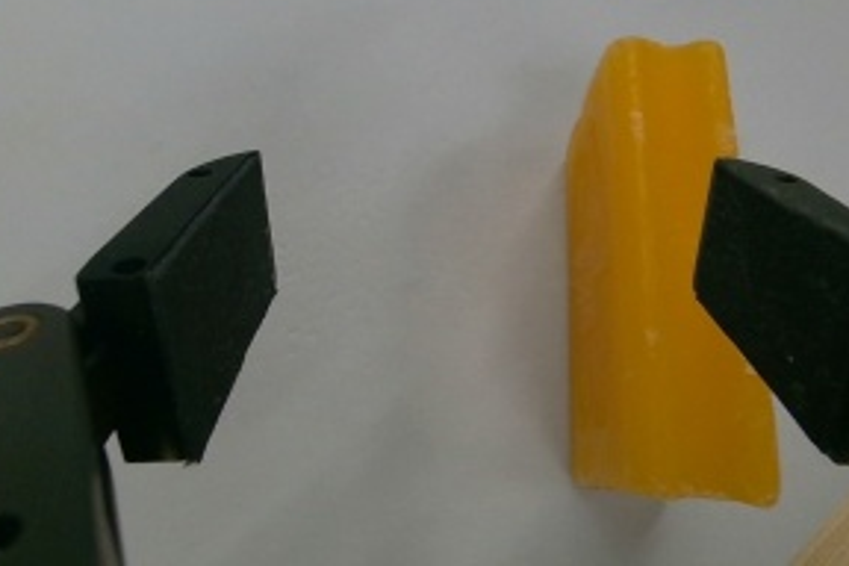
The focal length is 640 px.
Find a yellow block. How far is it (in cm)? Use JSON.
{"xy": [673, 428], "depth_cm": 12.8}
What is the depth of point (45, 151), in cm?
21.7
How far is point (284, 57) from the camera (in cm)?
23.4
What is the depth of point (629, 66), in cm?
15.6
